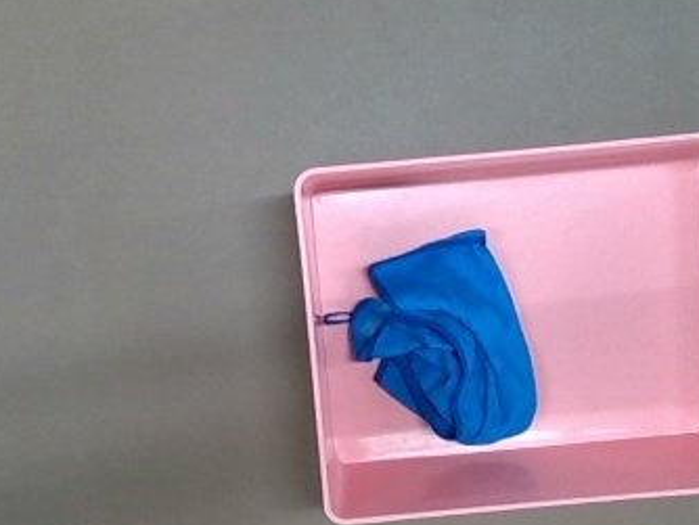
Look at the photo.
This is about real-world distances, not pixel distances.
The spot at pixel 589,203 lies at a distance from the spot at pixel 95,452 of about 438 mm.
Taking depth into account, the spot at pixel 396,394 and the spot at pixel 170,164 are 252 mm apart.
Looking through the camera, the spot at pixel 170,164 is about 625 mm away.
